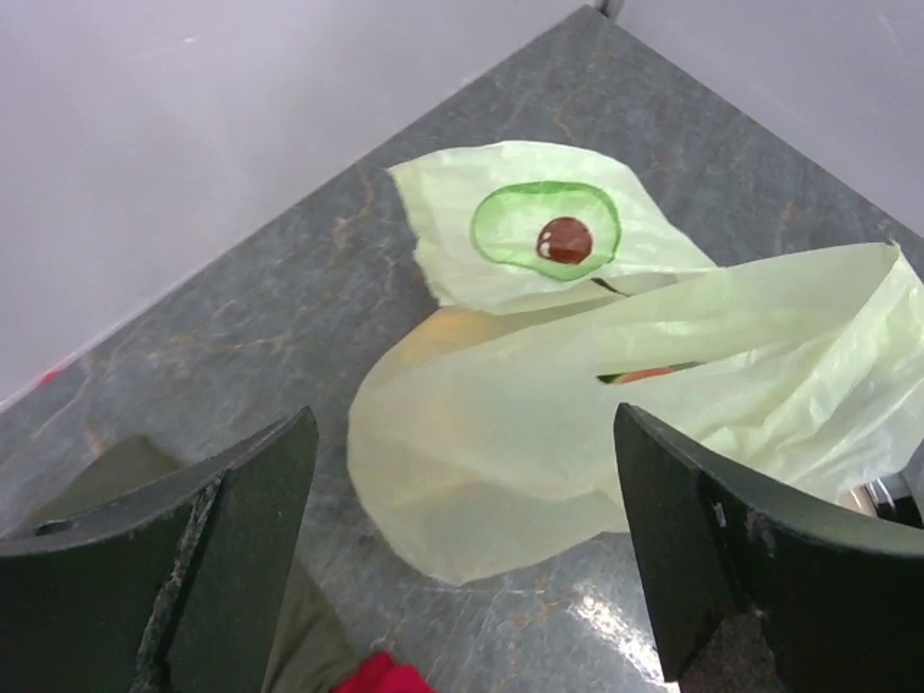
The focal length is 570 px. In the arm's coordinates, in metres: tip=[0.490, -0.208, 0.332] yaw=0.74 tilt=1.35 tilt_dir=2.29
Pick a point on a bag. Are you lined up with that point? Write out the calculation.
Bag: pixel (784, 361)
Going straight down, the gripper lands at: (424, 547)
Gap right in the picture ≈ 0.108 m
Gap up in the picture ≈ 0.029 m
Picture right, in the arm's axes = (cos(yaw), sin(yaw)) = (cos(0.74), sin(0.74)) = (0.738, 0.674)
Picture up, in the arm's axes = (-sin(yaw), cos(yaw)) = (-0.674, 0.738)
Move = gap right × picture right + gap up × picture up = 0.108 × (0.738, 0.674) + 0.029 × (-0.674, 0.738) = (0.060, 0.094) m
Goal = tip + move = (0.490, -0.208) + (0.060, 0.094) = (0.550, -0.114) m
Distance to move = √(0.060² + 0.094²) = 0.112 m
Lined up (within 0.02 m)? 0.112 ≥ 0.02, so no
